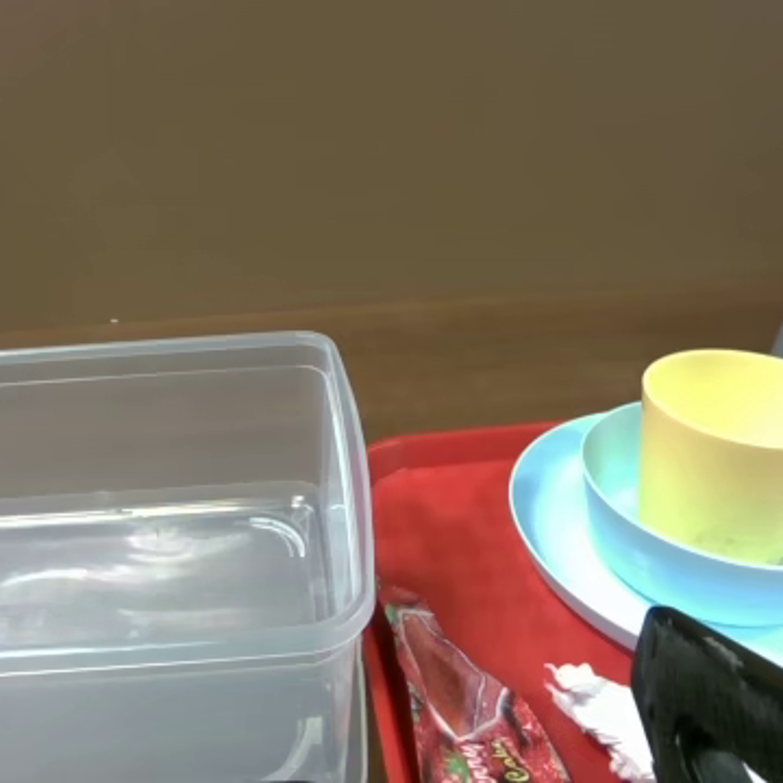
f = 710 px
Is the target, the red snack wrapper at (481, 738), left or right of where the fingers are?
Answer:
right
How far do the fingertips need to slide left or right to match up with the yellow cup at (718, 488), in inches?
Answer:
6.4 in to the right
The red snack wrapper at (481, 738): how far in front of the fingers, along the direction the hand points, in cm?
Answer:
approximately 10.7 cm
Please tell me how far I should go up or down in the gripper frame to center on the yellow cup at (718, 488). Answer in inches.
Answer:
3.1 in down
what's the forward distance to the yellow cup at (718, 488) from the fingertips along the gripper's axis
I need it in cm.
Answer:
approximately 15.6 cm
